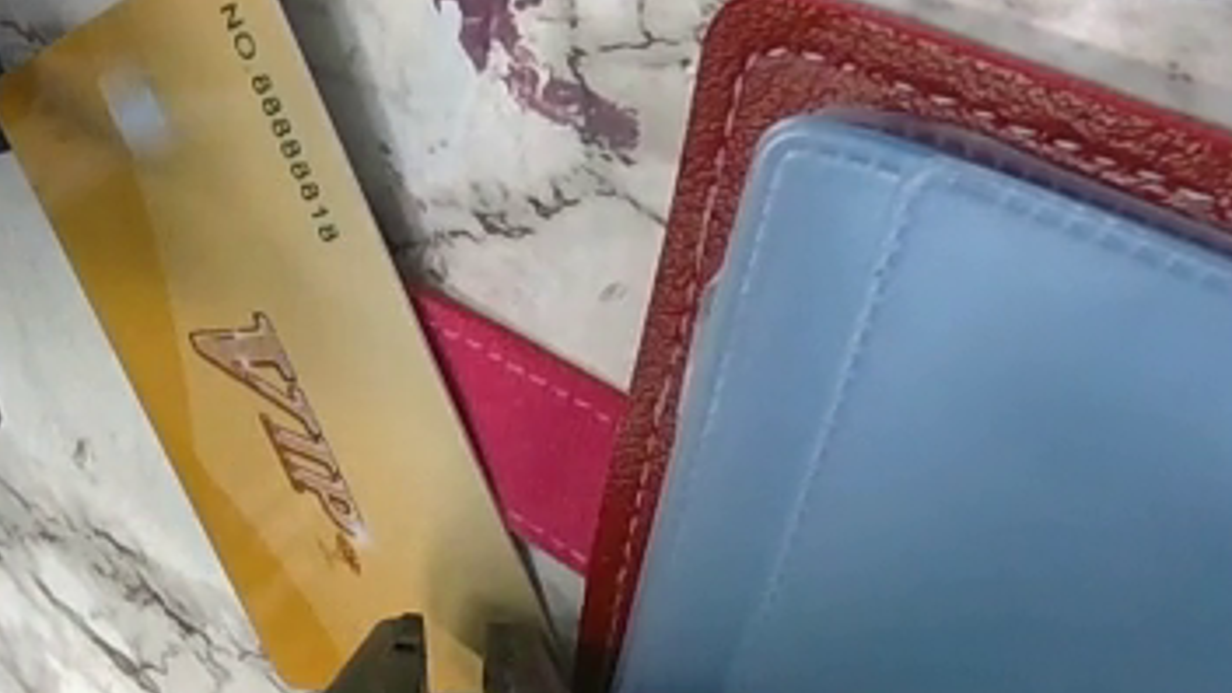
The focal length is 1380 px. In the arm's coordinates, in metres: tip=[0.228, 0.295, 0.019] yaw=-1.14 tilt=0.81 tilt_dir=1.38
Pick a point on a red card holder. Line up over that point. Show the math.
Red card holder: pixel (785, 47)
Going straight down, the gripper lands at: (486, 637)
Gap right in the image ≈ 0.036 m
Gap up in the image ≈ 0.066 m
Image right, in the arm's axes = (cos(yaw), sin(yaw)) = (cos(-1.14), sin(-1.14)) = (0.418, -0.909)
Image up, in the arm's axes = (-sin(yaw), cos(yaw)) = (0.909, 0.418)
Move = gap right × image right + gap up × image up = 0.036 × (0.418, -0.909) + 0.066 × (0.909, 0.418) = (0.075, -0.005) m
New position = tip + move = (0.228, 0.295) + (0.075, -0.005) = (0.303, 0.290) m
Length of the move = √(0.075² + (-0.005)²) = 0.075 m
Lined up before the move (within 0.02 m)? 0.075 ≥ 0.02, so no
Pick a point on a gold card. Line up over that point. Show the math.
Gold card: pixel (169, 131)
Going straight down, the gripper lands at: (486, 637)
Gap right in the image ≈ -0.036 m
Gap up in the image ≈ 0.053 m
Image right, in the arm's axes = (cos(yaw), sin(yaw)) = (cos(-1.14), sin(-1.14)) = (0.418, -0.909)
Image up, in the arm's axes = (-sin(yaw), cos(yaw)) = (0.909, 0.418)
Move = gap right × image right + gap up × image up = -0.036 × (0.418, -0.909) + 0.053 × (0.909, 0.418) = (0.033, 0.055) m
New position = tip + move = (0.228, 0.295) + (0.033, 0.055) = (0.261, 0.350) m
Length of the move = √(0.033² + 0.055²) = 0.064 m
Lined up before the move (within 0.02 m)? 0.064 ≥ 0.02, so no
